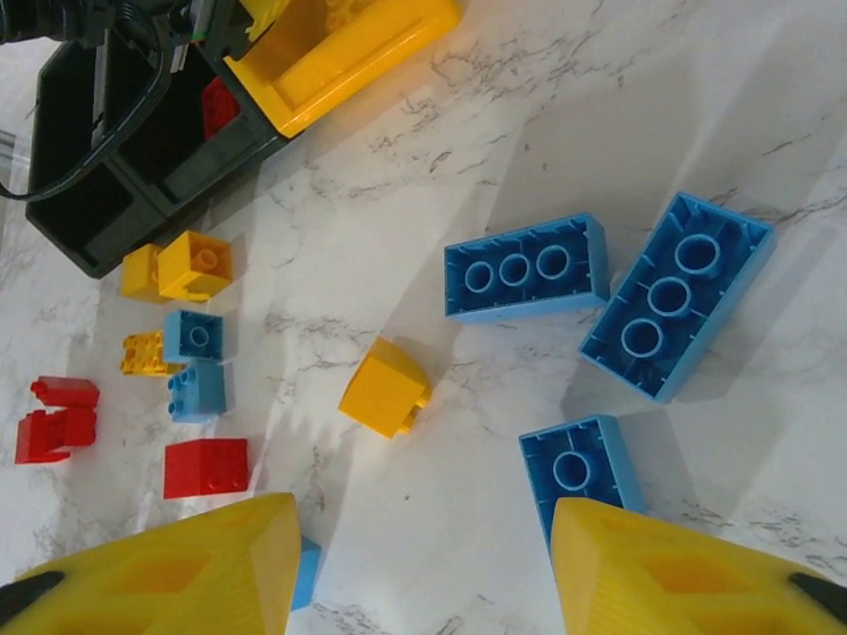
Measured across, the red lego at (204, 466) comes to 3.0 centimeters.
Tip to tip, the red lego at (204, 466) measures about 4.9 centimeters.
The estimated depth of the long blue lego at (575, 459) from the camera is 18.4 centimeters.
Between the red lego at (204, 466) and the yellow lego at (389, 389), the one that comes first in depth is the yellow lego.
